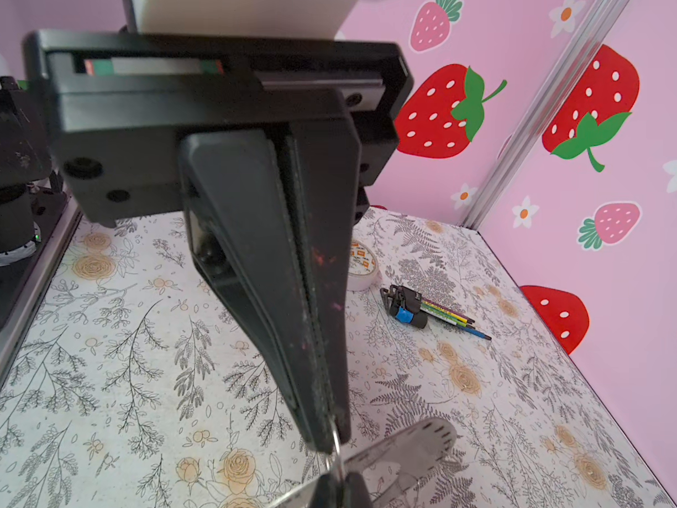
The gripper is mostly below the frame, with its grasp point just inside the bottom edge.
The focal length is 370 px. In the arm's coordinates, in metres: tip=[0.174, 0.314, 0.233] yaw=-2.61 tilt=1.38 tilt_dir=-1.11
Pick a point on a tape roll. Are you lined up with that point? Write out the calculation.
Tape roll: at (362, 278)
Where the gripper would land, going straight down: below the image
Offset right in the image ≈ 0.116 m
Offset up in the image ≈ 0.368 m
Image right, in the arm's axes = (cos(yaw), sin(yaw)) = (cos(-2.61), sin(-2.61)) = (-0.862, -0.507)
Image up, in the arm's axes = (-sin(yaw), cos(yaw)) = (0.507, -0.862)
Move = offset right · image right + offset up · image up = 0.116 · (-0.862, -0.507) + 0.368 · (0.507, -0.862) = (0.087, -0.376) m
Goal = tip + move = (0.174, 0.314) + (0.087, -0.376) = (0.261, -0.062) m
Length of the move = √(0.087² + (-0.376)²) = 0.386 m
Lined up (within 0.02 m)? 0.386 ≥ 0.02, so no
